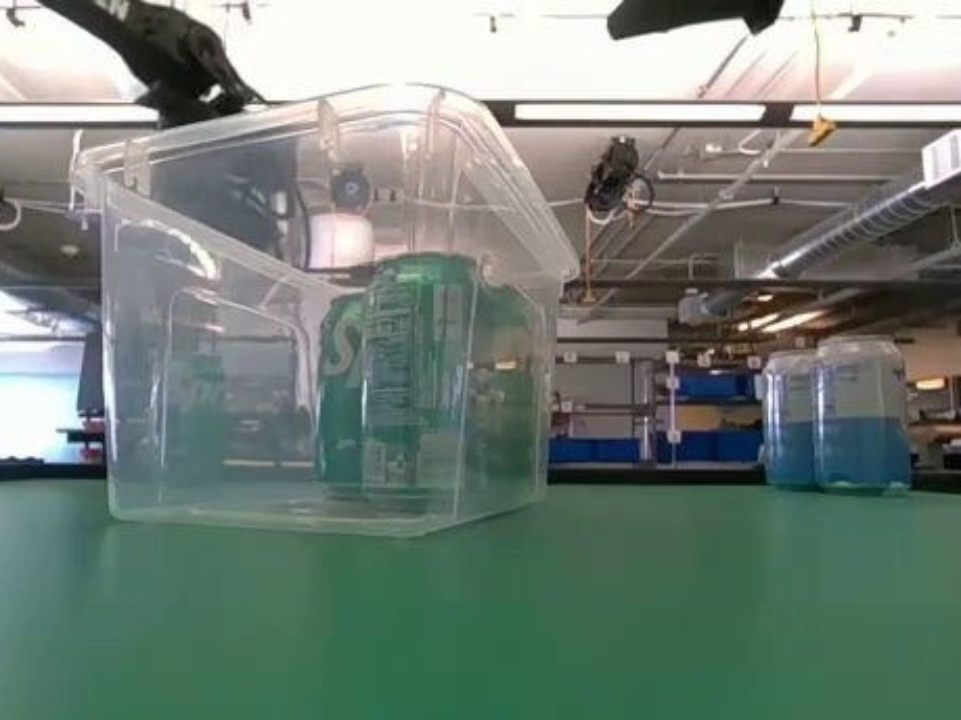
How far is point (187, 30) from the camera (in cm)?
60.9
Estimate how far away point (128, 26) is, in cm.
58.2
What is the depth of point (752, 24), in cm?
41.4
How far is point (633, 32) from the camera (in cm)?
38.1
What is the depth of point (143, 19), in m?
0.59
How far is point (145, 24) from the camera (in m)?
0.59
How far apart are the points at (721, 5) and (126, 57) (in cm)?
49.7
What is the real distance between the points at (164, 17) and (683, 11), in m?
0.45
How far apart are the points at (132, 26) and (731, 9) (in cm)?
47.9
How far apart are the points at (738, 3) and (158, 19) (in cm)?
47.3
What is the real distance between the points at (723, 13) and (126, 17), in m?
0.48
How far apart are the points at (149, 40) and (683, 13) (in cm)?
44.7
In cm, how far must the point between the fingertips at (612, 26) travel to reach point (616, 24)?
0.5
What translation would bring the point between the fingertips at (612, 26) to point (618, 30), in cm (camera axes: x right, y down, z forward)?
0.2, 0.5, -0.5
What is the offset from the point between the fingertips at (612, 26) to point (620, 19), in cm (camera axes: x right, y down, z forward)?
0.3, 0.0, -0.7
